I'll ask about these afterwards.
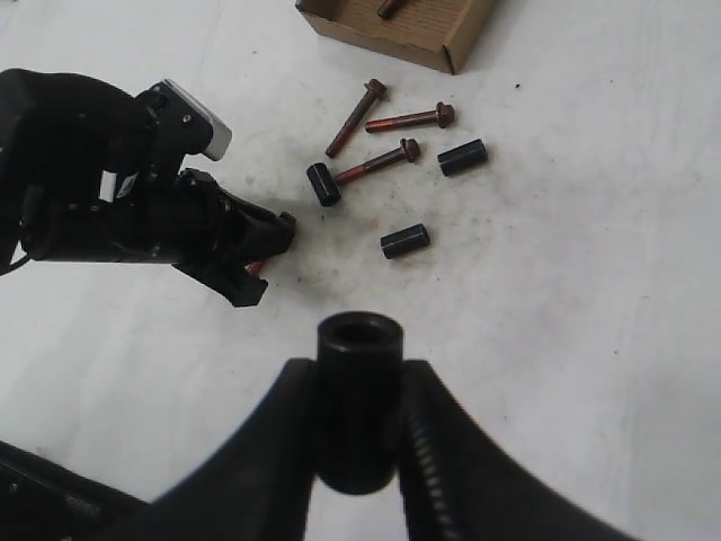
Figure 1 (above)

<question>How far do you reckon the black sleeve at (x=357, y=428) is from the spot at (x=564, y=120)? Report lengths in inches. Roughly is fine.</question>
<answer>14</answer>
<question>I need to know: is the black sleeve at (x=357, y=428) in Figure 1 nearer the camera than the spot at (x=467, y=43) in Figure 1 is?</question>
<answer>Yes</answer>
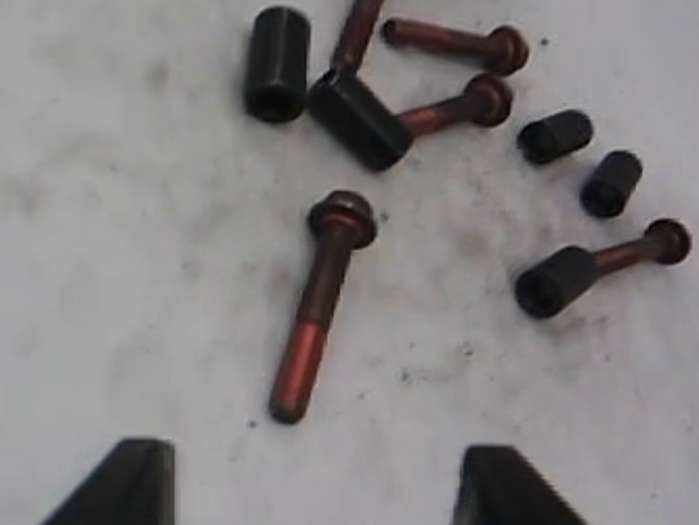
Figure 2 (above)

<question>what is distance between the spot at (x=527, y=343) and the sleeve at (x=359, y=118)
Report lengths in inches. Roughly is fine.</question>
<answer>4</answer>
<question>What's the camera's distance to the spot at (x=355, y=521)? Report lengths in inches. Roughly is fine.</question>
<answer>10</answer>
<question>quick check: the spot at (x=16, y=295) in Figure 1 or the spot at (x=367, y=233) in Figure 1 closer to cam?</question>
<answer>spot at (x=367, y=233) in Figure 1</answer>
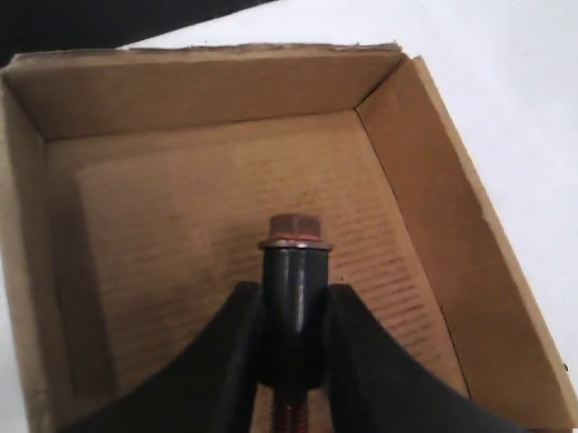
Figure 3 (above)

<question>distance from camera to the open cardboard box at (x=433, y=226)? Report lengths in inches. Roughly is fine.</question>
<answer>7</answer>
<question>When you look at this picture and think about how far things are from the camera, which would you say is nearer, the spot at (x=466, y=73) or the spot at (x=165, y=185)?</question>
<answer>spot at (x=165, y=185)</answer>
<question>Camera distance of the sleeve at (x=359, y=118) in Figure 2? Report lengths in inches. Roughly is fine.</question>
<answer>13</answer>
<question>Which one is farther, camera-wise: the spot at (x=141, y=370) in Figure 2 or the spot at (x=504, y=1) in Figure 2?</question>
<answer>spot at (x=504, y=1) in Figure 2</answer>
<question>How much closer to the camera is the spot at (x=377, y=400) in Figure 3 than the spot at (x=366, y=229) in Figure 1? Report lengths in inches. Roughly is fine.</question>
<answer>15</answer>
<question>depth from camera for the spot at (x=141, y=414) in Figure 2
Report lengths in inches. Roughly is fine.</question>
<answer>9</answer>
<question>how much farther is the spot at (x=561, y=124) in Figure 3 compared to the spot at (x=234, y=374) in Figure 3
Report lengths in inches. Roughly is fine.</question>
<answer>8</answer>
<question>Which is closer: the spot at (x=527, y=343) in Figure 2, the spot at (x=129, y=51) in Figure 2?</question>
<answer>spot at (x=129, y=51) in Figure 2</answer>
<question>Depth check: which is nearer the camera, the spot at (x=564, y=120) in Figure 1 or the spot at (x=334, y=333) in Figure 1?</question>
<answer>spot at (x=334, y=333) in Figure 1</answer>
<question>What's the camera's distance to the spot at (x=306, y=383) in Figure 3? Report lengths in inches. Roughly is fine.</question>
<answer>4</answer>
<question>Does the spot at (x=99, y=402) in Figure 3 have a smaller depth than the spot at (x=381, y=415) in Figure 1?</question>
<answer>No</answer>
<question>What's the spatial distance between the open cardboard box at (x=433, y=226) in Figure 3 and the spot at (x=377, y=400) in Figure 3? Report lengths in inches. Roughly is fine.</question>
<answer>5</answer>
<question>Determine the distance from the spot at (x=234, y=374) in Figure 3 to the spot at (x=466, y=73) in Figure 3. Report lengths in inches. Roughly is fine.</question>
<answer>10</answer>
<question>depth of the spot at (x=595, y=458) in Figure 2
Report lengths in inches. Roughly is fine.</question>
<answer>14</answer>
